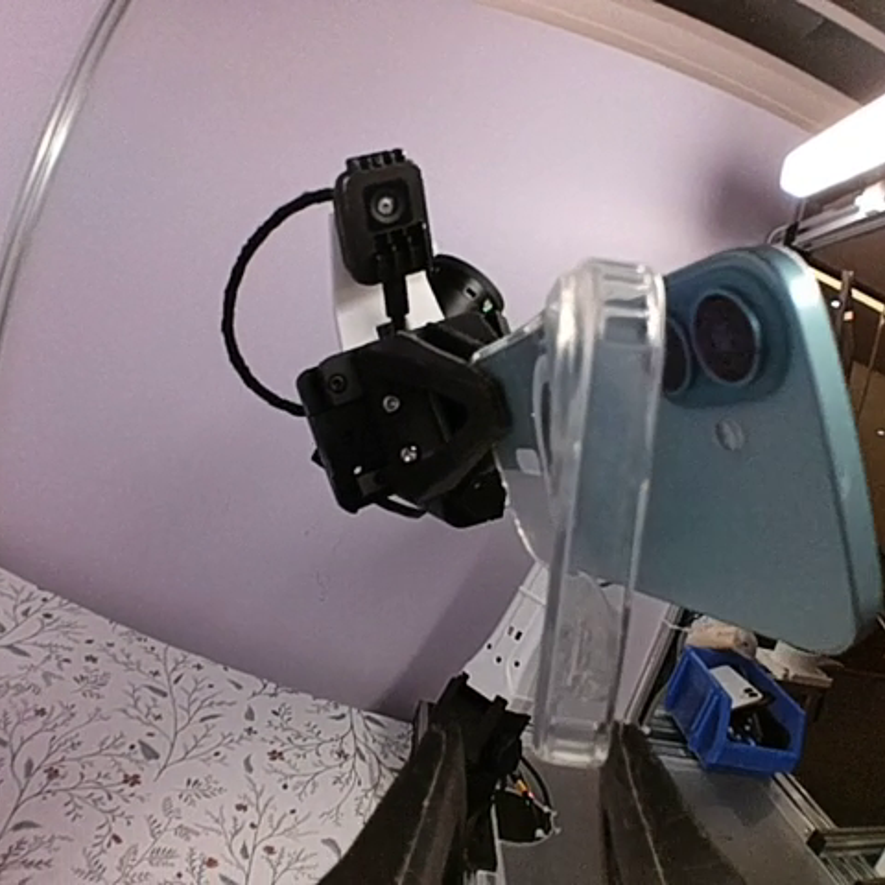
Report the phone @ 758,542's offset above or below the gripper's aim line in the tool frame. Shift 0.026 m up.
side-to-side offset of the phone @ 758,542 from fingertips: That's 0.039 m to the right.
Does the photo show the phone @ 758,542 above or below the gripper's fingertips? In the photo, the phone @ 758,542 is above the gripper's fingertips.
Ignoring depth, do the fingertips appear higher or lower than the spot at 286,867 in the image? In the image, the fingertips appear higher than the spot at 286,867.
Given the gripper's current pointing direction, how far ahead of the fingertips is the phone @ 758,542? 0.023 m ahead.
